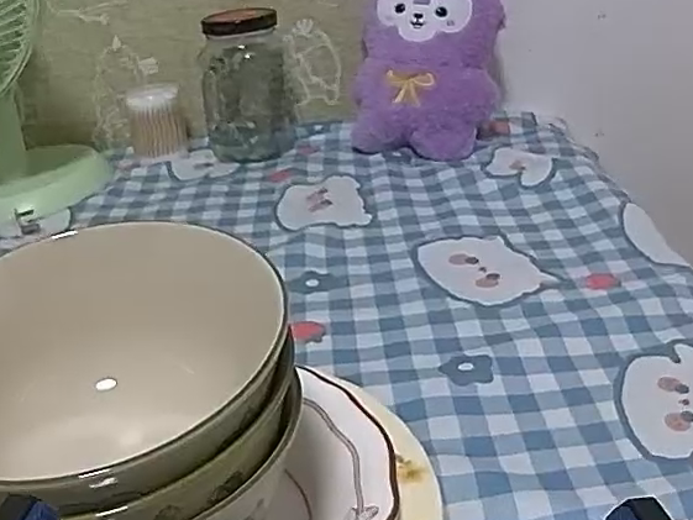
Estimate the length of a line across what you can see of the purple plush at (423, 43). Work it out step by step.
Actual size: about 12.6 cm
Edges: (362, 36), (495, 53)
Size in pixels = sqrt((495 - 362)^2 + (53 - 36)^2) = 134 px
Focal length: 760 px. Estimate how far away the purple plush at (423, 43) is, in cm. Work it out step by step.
Distance from the camera = focal length * actual size / size in pixels = 760 * 12.6 / 134 = 71.5 cm
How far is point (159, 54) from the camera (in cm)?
76.1
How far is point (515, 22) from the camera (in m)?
0.752
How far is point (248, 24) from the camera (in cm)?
66.2
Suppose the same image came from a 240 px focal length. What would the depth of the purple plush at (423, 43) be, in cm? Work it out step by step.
Distance from the camera = focal length * actual size / size in pixels = 240 * 12.6 / 134 = 22.6 cm
